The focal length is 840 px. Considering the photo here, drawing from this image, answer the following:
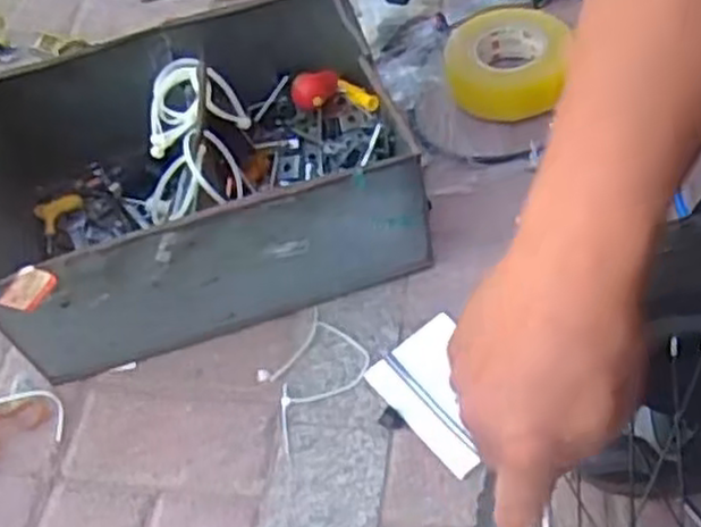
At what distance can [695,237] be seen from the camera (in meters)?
0.425

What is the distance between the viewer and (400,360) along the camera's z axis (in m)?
0.822

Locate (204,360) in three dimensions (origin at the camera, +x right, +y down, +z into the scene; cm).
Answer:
(-14.3, 9.5, 83.8)

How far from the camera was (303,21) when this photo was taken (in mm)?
896

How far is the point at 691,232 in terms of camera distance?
432 mm

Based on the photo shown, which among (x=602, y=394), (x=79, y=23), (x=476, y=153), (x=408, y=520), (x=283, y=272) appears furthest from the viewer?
(x=79, y=23)

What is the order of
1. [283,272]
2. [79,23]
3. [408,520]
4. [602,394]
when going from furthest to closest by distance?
[79,23], [283,272], [408,520], [602,394]

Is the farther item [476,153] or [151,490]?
[476,153]

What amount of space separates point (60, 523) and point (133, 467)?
75 mm

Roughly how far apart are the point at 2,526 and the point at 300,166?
0.450 meters

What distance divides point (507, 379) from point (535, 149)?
2.011 feet

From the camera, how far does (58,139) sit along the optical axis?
3.056ft

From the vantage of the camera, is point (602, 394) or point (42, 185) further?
point (42, 185)

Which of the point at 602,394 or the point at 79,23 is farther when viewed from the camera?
the point at 79,23

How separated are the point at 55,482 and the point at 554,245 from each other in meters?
0.584

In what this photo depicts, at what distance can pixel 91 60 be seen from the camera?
2.845 ft

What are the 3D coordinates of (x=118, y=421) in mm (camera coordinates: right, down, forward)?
(-221, 151, 818)

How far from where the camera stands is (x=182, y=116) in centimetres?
81.8

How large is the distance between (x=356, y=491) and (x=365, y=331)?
0.164 metres

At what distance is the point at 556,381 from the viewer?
14.14 inches

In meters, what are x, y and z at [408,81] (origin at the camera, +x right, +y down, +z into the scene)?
(0.066, -0.205, 0.951)

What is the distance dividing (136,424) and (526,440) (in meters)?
0.535

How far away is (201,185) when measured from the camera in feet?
2.545
